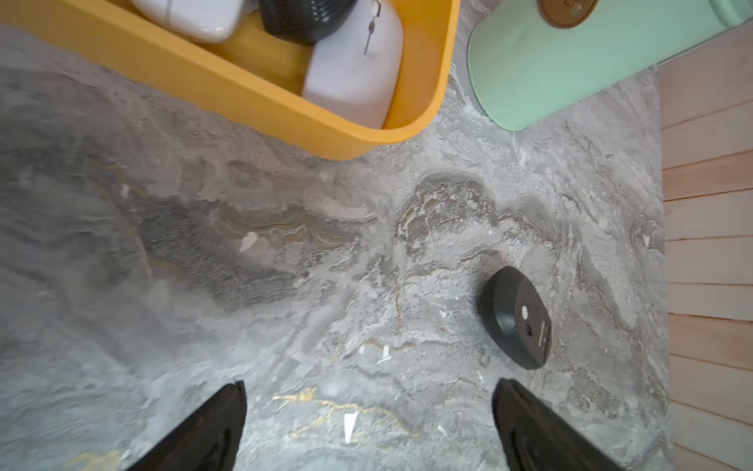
[request] Relative to the gripper's current aim, how far over and up or down is the white mouse at (354, 66)?
[reply] left 1 centimeter, up 10 centimeters
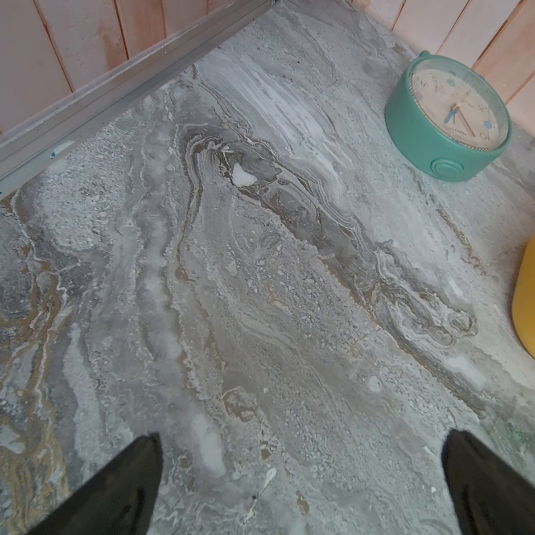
[request] Relative to the gripper's current aim, how far over and up or down is the green clock at (445, 110)?
[reply] right 14 centimeters, up 9 centimeters
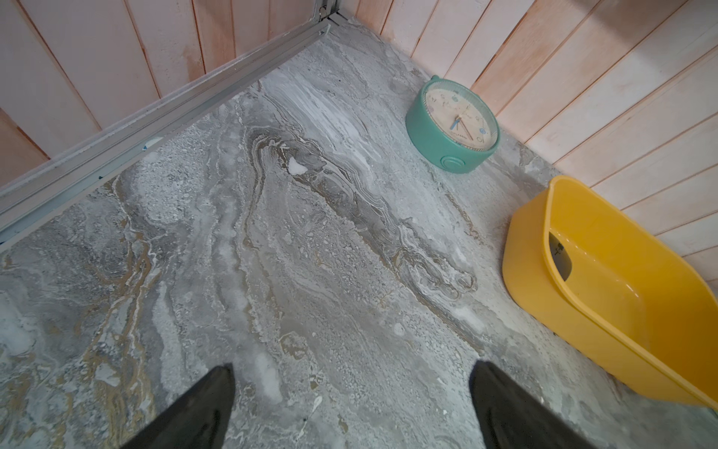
[request] Relative to the gripper's current aim, how far over and up or down is the green clock at (452, 127)?
[reply] right 13 centimeters, up 5 centimeters
